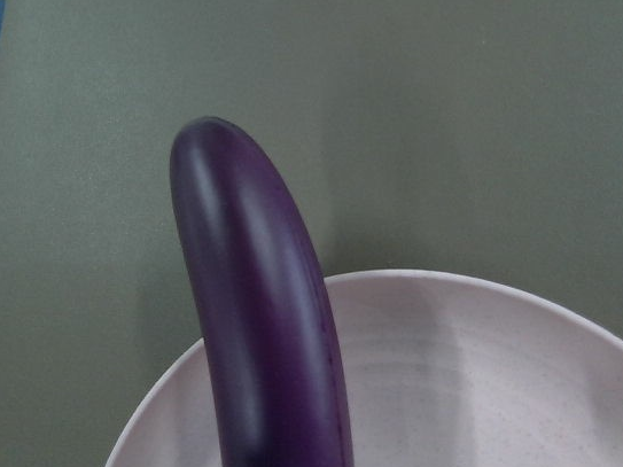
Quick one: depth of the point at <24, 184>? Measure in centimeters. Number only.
27.8
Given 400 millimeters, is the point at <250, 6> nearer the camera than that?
yes
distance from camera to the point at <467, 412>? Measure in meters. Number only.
0.195
